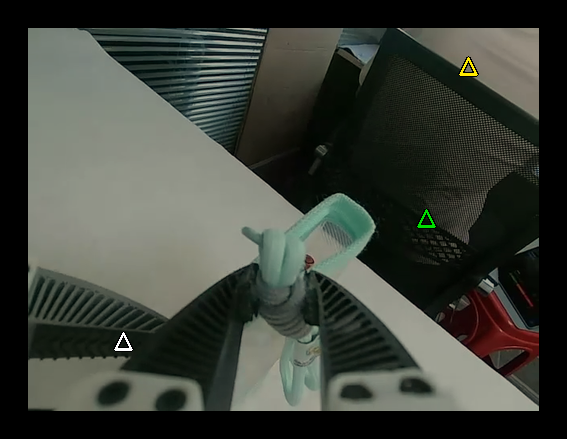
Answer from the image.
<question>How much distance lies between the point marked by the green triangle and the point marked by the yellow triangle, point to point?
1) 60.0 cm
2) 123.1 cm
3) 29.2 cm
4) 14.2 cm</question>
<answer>3)</answer>
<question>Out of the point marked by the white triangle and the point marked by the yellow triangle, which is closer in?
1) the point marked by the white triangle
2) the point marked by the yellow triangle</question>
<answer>1)</answer>
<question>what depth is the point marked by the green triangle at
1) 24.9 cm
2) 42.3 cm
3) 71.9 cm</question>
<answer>3)</answer>
